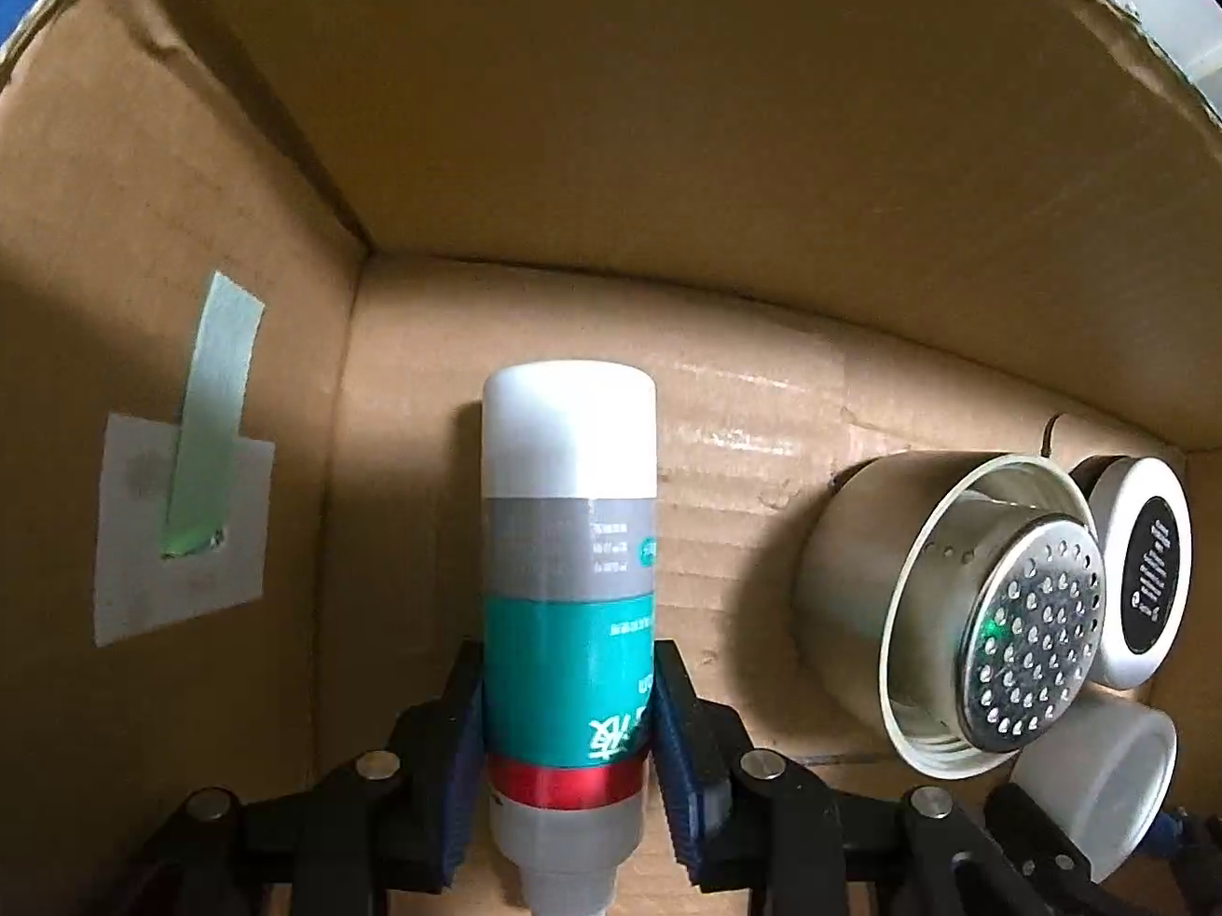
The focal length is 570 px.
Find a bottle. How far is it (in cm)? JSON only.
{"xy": [568, 430], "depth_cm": 9.0}
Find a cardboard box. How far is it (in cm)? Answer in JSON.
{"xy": [816, 153], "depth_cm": 6.5}
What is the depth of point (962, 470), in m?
0.088
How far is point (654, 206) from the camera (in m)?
0.089
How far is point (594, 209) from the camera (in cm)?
9.3
